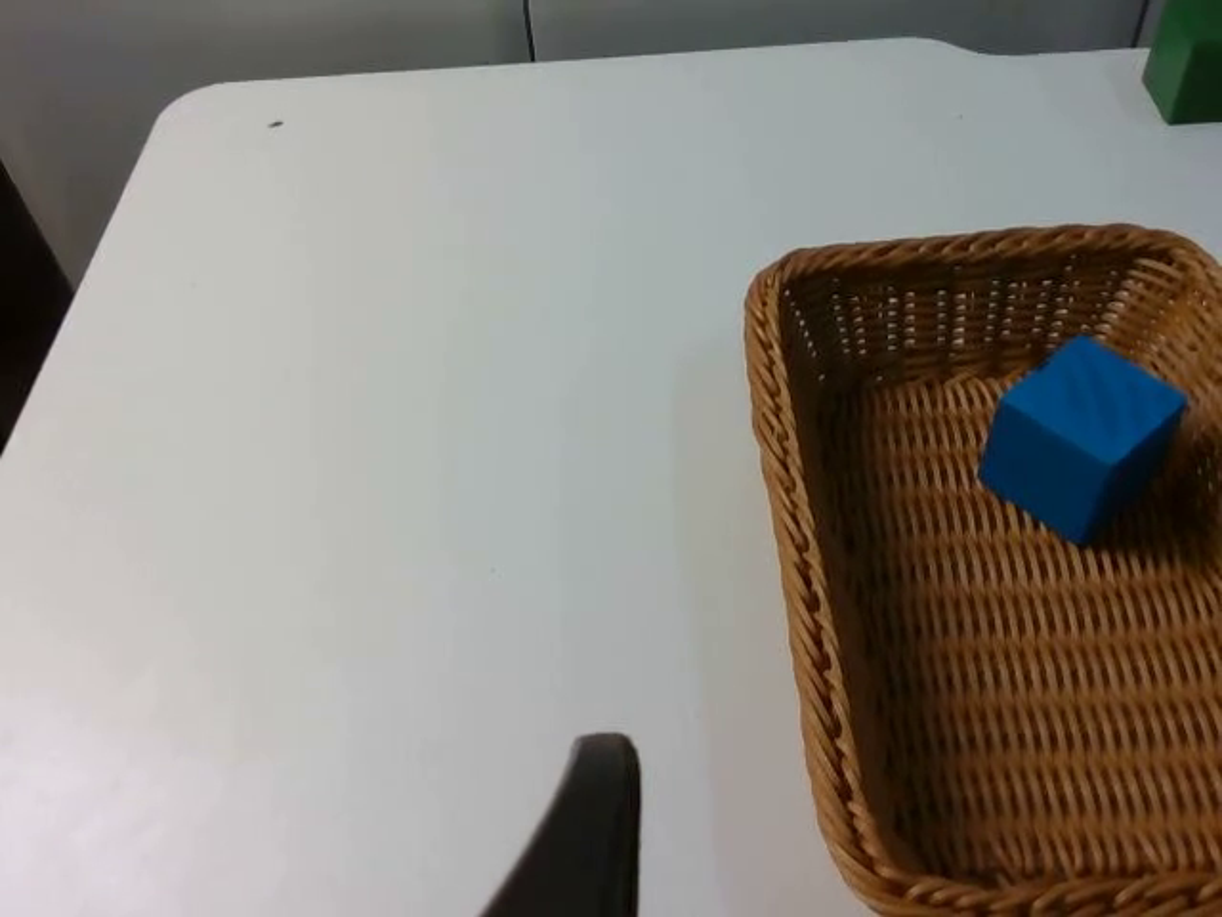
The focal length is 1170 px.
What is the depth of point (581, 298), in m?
0.616
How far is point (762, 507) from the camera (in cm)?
51.3
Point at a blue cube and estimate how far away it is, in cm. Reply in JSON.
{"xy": [1079, 438], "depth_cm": 44.1}
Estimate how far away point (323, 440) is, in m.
0.562
